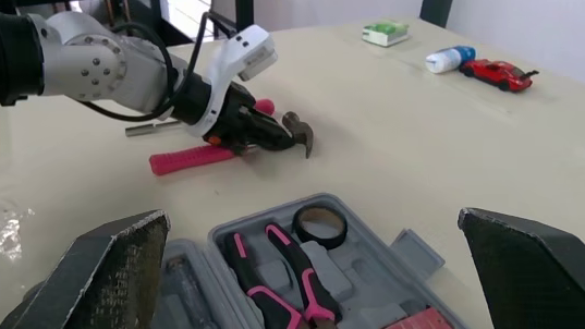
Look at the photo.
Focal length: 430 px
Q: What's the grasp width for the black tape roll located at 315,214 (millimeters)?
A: 44 mm
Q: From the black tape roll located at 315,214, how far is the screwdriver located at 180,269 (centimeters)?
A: 11.9 cm
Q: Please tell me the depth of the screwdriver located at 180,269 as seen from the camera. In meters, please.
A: 0.315 m
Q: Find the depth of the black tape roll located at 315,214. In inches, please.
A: 14.0 in
